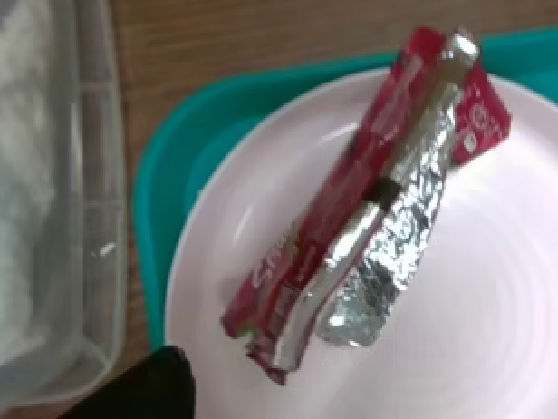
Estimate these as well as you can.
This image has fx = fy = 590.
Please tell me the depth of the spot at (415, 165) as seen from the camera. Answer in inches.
Approximately 7.2 inches
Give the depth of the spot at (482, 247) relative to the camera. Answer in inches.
Approximately 8.8 inches
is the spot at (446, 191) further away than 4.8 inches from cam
Yes
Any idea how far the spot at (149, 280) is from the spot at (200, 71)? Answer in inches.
Approximately 3.3 inches
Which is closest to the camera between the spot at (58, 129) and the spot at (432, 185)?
The spot at (432, 185)
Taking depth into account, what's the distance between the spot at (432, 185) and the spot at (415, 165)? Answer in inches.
Approximately 0.3 inches
